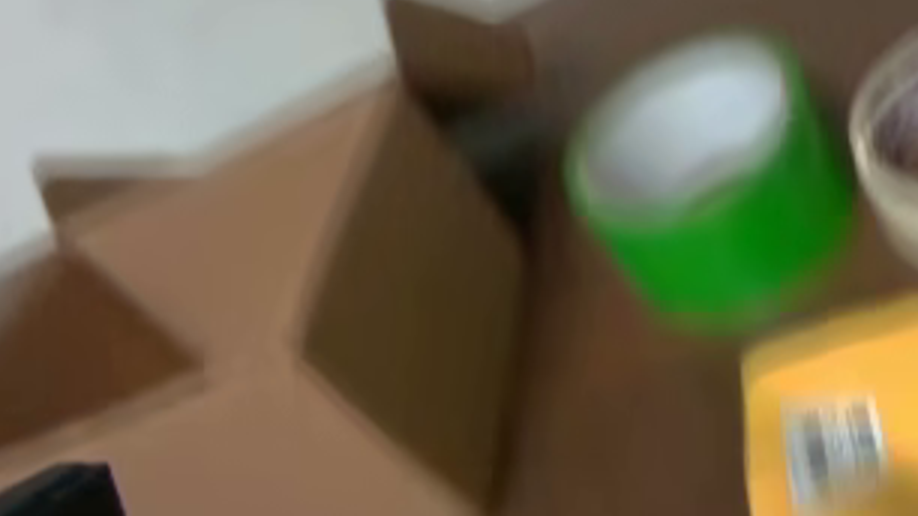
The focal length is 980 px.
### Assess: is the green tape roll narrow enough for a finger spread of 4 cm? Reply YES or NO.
NO.

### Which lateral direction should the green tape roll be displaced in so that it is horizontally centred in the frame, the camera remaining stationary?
Left.

